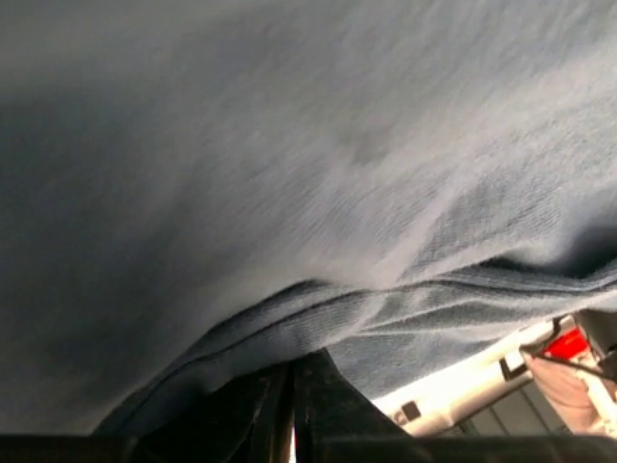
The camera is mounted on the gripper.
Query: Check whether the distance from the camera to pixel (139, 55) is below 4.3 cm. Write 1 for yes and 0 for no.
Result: 0
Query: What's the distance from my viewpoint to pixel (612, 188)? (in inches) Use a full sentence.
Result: Pixel (612, 188) is at a depth of 6.3 in.
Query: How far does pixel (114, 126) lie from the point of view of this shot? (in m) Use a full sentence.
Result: Pixel (114, 126) is at a depth of 0.080 m.
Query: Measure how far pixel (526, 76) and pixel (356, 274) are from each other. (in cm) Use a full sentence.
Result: Taking depth into account, pixel (526, 76) and pixel (356, 274) are 5.3 cm apart.
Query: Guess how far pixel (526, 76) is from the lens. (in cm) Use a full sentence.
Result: Pixel (526, 76) lies at roughly 10.7 cm from the camera.
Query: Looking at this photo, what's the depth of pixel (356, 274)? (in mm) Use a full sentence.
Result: Measured from the camera, pixel (356, 274) is 123 mm away.
